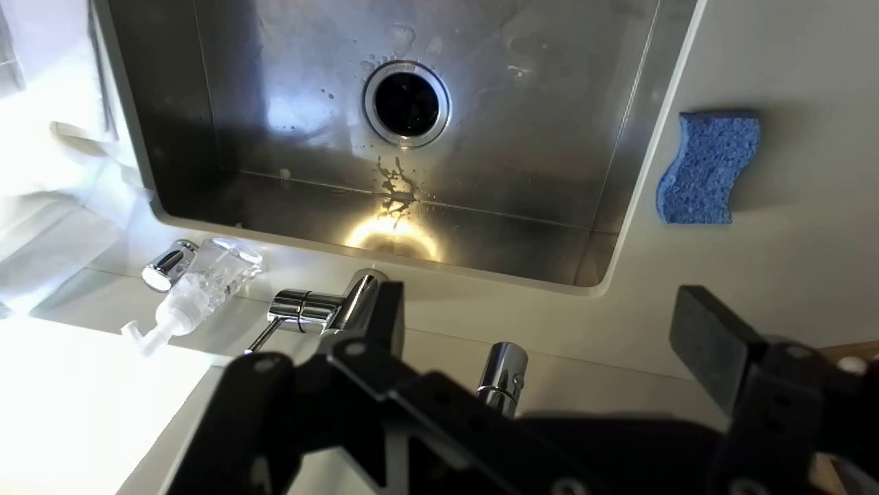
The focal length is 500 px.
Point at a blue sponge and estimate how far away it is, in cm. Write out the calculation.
Position in the image: (711, 168)
Edges: (690, 224), (724, 110)
Size in the image = sqrt((724 - 690)^2 + (224 - 110)^2) = 119 px
True size: about 10.8 cm
Depth = focal length * true size / size in the image = 500 * 10.8 / 119 = 45.4 cm
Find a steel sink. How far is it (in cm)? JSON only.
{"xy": [508, 144], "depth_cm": 68.1}
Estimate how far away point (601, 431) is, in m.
0.092
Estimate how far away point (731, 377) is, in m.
0.129
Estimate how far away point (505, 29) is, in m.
0.602
